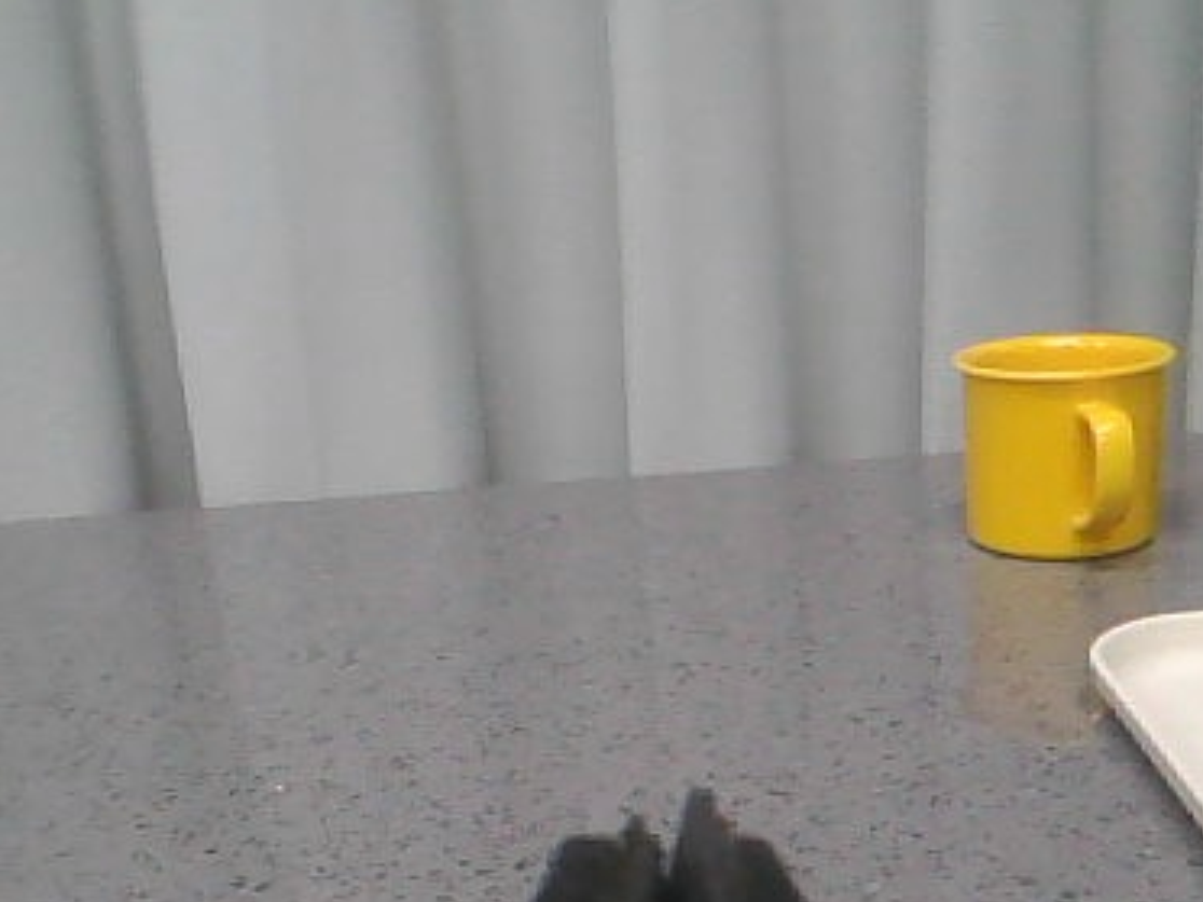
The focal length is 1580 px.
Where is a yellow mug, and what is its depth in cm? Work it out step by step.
Location: (1062, 405)
Opposite edges: (968, 446), (1162, 446)
Span in the image = 1162 - 968 = 194 px
True span: about 6.6 cm
Distance = focal length * true span / span in the image = 1580 * 6.6 / 194 = 53.8 cm
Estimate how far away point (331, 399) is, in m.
0.709
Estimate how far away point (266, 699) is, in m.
0.484
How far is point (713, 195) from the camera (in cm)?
69.2
